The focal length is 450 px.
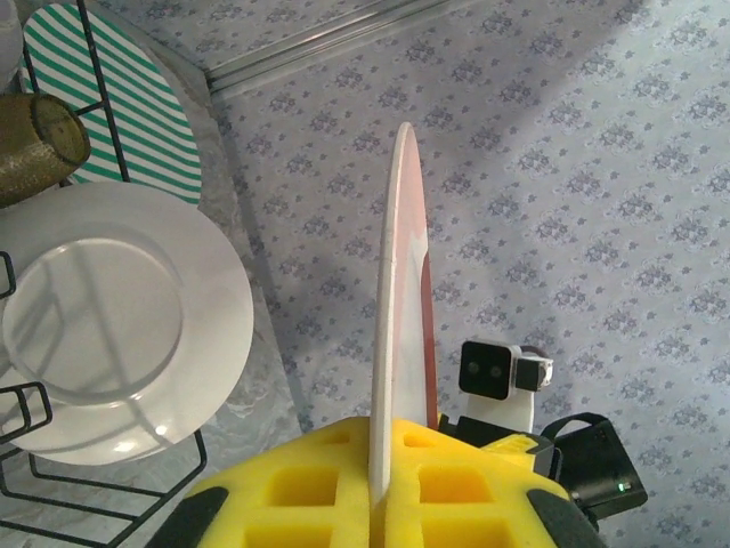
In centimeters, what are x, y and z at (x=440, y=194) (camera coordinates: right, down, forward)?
(12.0, -13.7, 76.8)

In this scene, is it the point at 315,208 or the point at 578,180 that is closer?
the point at 578,180

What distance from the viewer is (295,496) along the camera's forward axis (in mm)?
72

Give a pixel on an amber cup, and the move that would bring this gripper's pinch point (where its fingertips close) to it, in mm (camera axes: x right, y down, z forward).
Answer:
(41, 143), offset (-214, -120, 193)

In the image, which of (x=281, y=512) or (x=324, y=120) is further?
(x=324, y=120)

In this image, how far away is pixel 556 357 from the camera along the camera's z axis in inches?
29.47

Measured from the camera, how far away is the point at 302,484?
0.233 ft

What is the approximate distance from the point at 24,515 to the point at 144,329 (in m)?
0.164

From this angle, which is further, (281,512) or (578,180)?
(578,180)

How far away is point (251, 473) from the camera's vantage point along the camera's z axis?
2.63 inches

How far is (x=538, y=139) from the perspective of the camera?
72.9 centimetres

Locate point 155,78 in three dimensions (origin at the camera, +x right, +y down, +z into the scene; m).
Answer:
(-0.285, -0.261, 0.589)

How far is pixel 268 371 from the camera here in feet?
2.313

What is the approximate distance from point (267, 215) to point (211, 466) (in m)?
0.457

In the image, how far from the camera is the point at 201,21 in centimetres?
65.7

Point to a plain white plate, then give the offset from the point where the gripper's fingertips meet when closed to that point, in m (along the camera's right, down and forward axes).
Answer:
(115, 319), offset (-0.172, -0.005, 0.205)

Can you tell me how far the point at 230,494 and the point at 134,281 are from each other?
0.280 m

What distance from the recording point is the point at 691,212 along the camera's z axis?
2.265ft

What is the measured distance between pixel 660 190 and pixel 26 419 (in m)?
0.818
